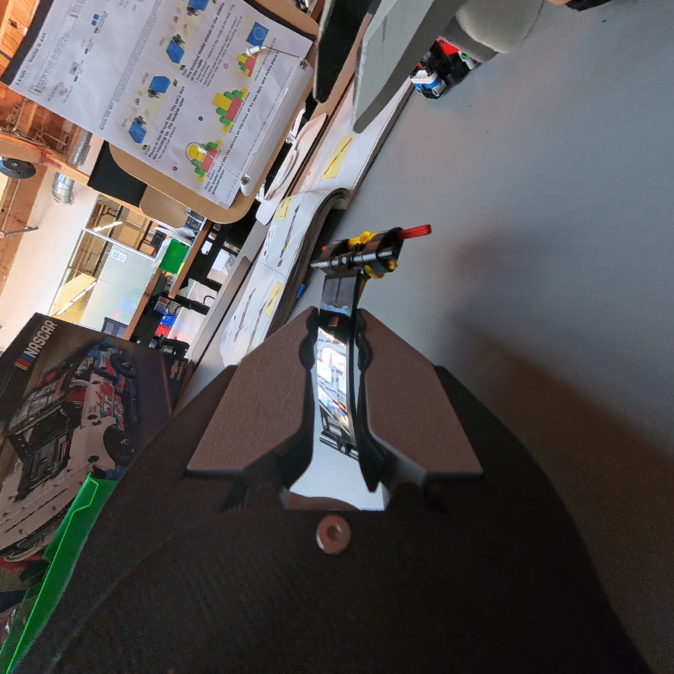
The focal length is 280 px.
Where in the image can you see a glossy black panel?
(334, 379)

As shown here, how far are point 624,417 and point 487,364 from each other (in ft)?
0.15

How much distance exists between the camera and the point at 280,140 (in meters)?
0.45

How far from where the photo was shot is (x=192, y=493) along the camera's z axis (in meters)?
0.06

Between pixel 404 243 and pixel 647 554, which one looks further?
pixel 404 243

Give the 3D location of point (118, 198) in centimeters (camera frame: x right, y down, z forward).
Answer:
(-99.4, -62.9, 128.4)

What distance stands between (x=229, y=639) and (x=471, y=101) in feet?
0.95

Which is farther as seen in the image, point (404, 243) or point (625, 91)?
point (404, 243)

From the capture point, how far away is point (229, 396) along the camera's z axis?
83 mm

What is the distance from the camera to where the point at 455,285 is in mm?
154

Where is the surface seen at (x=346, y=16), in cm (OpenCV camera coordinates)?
(0.4, -13.9, 12.3)

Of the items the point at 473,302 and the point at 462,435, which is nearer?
the point at 462,435

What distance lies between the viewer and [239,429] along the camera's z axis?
0.240 feet

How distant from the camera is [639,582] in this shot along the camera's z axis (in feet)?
0.24

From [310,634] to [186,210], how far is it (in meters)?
1.88

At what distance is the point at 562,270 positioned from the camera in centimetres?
11.6

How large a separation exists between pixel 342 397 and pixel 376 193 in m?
0.21

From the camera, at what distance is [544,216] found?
13.0 centimetres

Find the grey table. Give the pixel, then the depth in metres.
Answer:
[548, 254], 0.122 metres
